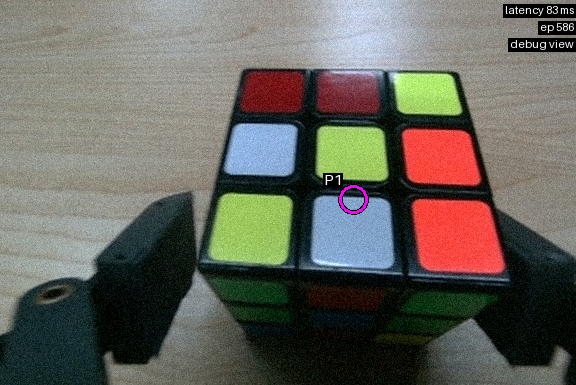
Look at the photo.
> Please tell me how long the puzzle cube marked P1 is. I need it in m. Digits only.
0.070
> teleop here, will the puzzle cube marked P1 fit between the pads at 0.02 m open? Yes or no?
No.
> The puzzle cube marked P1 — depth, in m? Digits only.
0.060
